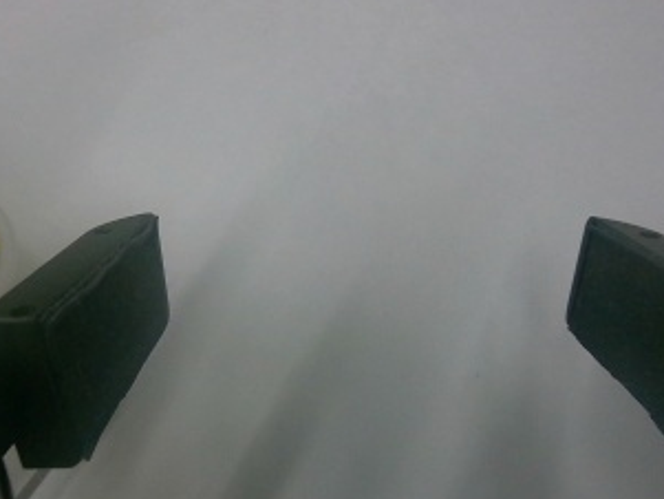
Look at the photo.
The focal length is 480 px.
Ranking the point at <651, 124> and the point at <148, 45> by distance from the camera, which comes out farther? Tell me briefly. The point at <148, 45> is further away.
Tell me which of the point at <241, 246> and the point at <629, 338> sits nearer to the lens. Tell me briefly. Going with the point at <629, 338>.
What depth does the camera see the point at <387, 449> at? Report lengths in metres. A rough figure will do. Tell me briefly. Depth: 0.11 meters.
I need the actual distance from the point at <241, 246> to the point at <651, 124>, not the on-screen one. Report lengths in metres. A rough figure will do. Tell me briefly. Best guess: 0.13 meters.
what depth is the point at <603, 98> at
Report lengths in metres. A rough figure will do. Tell me briefly. That's 0.16 meters.
I want to know how far the point at <512, 257> is from the camera. Report lengths in metres. A rough figure will do. Tell me briefly. Depth: 0.13 meters.
How far is the point at <629, 338> to the point at <512, 257>? Report lengths in metres. A rough figure will do. Tell me briefly. 0.05 meters or so.
